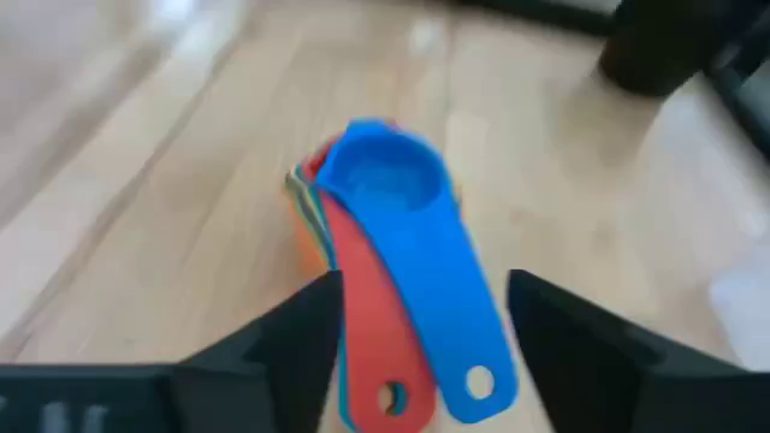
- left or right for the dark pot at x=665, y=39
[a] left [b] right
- [b]
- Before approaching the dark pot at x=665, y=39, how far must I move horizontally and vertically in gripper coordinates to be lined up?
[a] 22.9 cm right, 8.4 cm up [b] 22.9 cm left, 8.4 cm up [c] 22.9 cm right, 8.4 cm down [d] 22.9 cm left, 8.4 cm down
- [a]
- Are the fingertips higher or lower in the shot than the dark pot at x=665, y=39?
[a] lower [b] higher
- [a]
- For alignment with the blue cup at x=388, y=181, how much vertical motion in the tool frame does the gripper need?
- 1.3 cm up
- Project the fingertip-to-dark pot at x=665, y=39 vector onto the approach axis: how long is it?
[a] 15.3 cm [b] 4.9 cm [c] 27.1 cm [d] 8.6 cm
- [c]
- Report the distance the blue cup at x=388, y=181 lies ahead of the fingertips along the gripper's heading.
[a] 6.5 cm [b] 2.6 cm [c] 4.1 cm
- [a]
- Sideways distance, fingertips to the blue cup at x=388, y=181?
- 1.0 cm left
